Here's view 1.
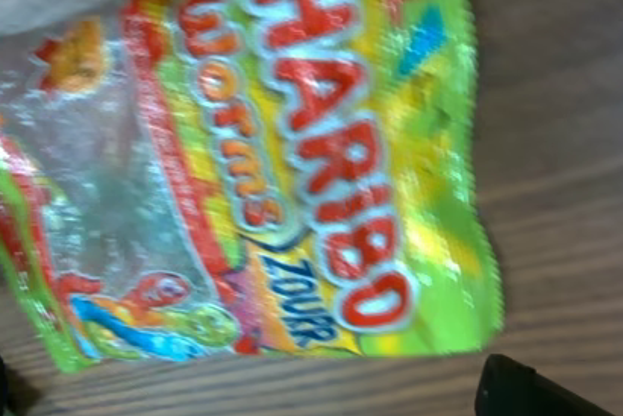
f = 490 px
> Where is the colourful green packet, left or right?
left
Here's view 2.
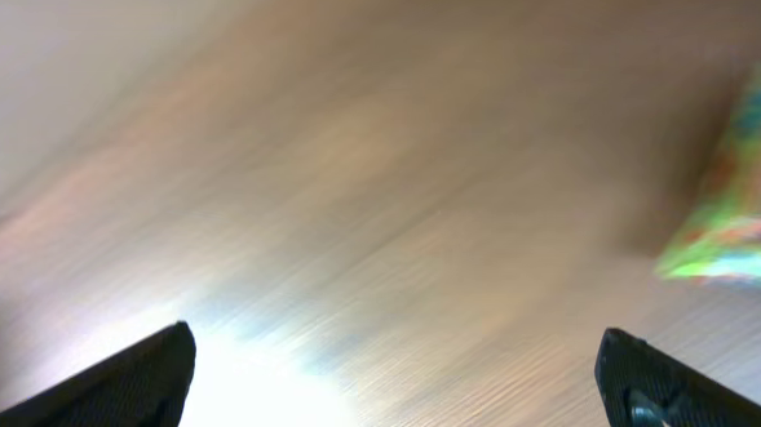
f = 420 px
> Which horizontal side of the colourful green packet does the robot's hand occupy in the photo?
left
